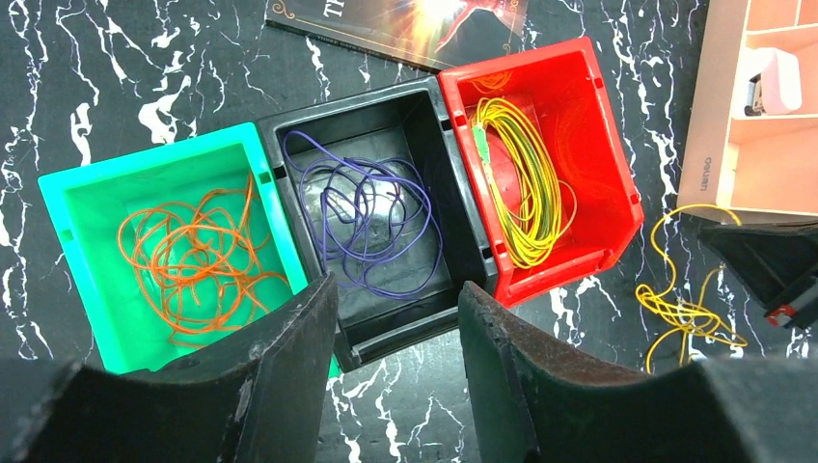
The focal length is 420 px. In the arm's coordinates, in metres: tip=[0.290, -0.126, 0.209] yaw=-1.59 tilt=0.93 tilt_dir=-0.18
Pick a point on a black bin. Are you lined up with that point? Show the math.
Black bin: pixel (453, 183)
Where the gripper would land if lowered straight down: (347, 266)
Gap right in the image ≈ 0.064 m
Gap up in the image ≈ 0.058 m
Image right, in the arm's axes = (cos(yaw), sin(yaw)) = (cos(-1.59), sin(-1.59)) = (-0.019, -1.000)
Image up, in the arm's axes = (-sin(yaw), cos(yaw)) = (1.000, -0.019)
Move = gap right × image right + gap up × image up = 0.064 × (-0.019, -1.000) + 0.058 × (1.000, -0.019) = (0.057, -0.065) m
Target = tip + move = (0.290, -0.126) + (0.057, -0.065) = (0.347, -0.191) m
Distance to move = √(0.057² + (-0.065)²) = 0.086 m
Lined up (within 0.02 m)? 0.086 ≥ 0.02, so no
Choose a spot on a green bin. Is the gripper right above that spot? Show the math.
Green bin: pixel (58, 193)
Where the gripper would land if lowered straight down: (347, 266)
Gap right in the image ≈ -0.167 m
Gap up in the image ≈ 0.044 m
Image right, in the arm's axes = (cos(yaw), sin(yaw)) = (cos(-1.59), sin(-1.59)) = (-0.019, -1.000)
Image up, in the arm's axes = (-sin(yaw), cos(yaw)) = (1.000, -0.019)
Move = gap right × image right + gap up × image up = -0.167 × (-0.019, -1.000) + 0.044 × (1.000, -0.019) = (0.047, 0.166) m
Target = tip + move = (0.290, -0.126) + (0.047, 0.166) = (0.337, 0.040) m
Distance to move = √(0.047² + 0.166²) = 0.173 m
Lined up (within 0.02 m)? 0.173 ≥ 0.02, so no
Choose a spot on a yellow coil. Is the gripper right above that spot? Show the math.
Yellow coil: pixel (526, 192)
Where the gripper would land if lowered straight down: (347, 266)
Gap right in the image ≈ 0.154 m
Gap up in the image ≈ 0.064 m
Image right, in the arm's axes = (cos(yaw), sin(yaw)) = (cos(-1.59), sin(-1.59)) = (-0.019, -1.000)
Image up, in the arm's axes = (-sin(yaw), cos(yaw)) = (1.000, -0.019)
Move = gap right × image right + gap up × image up = 0.154 × (-0.019, -1.000) + 0.064 × (1.000, -0.019) = (0.061, -0.155) m
Target = tip + move = (0.290, -0.126) + (0.061, -0.155) = (0.351, -0.281) m
Distance to move = √(0.061² + (-0.155)²) = 0.167 m
Lined up (within 0.02 m)? 0.167 ≥ 0.02, so no
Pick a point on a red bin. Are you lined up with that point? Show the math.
Red bin: pixel (603, 164)
Where the gripper would land if lowered straight down: (347, 266)
Gap right in the image ≈ 0.186 m
Gap up in the image ≈ 0.079 m
Image right, in the arm's axes = (cos(yaw), sin(yaw)) = (cos(-1.59), sin(-1.59)) = (-0.019, -1.000)
Image up, in the arm's axes = (-sin(yaw), cos(yaw)) = (1.000, -0.019)
Move = gap right × image right + gap up × image up = 0.186 × (-0.019, -1.000) + 0.079 × (1.000, -0.019) = (0.075, -0.188) m
Target = tip + move = (0.290, -0.126) + (0.075, -0.188) = (0.365, -0.314) m
Distance to move = √(0.075² + (-0.188)²) = 0.202 m
Lined up (within 0.02 m)? 0.202 ≥ 0.02, so no
